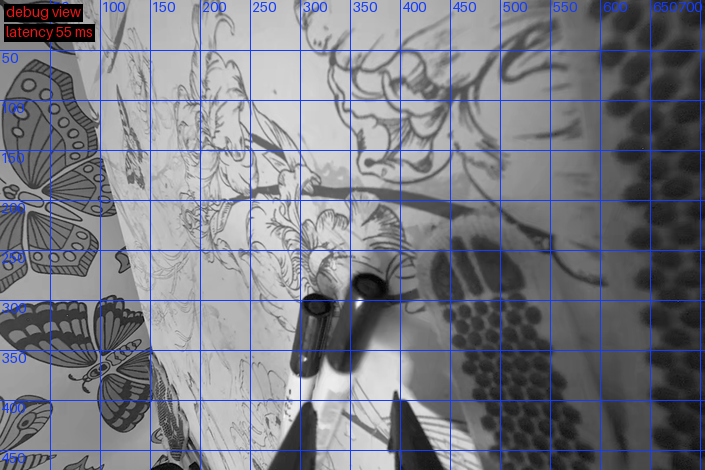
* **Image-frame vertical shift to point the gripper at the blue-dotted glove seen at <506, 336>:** up
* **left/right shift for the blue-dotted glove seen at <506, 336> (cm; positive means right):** +4
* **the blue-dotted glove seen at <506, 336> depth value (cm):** 7
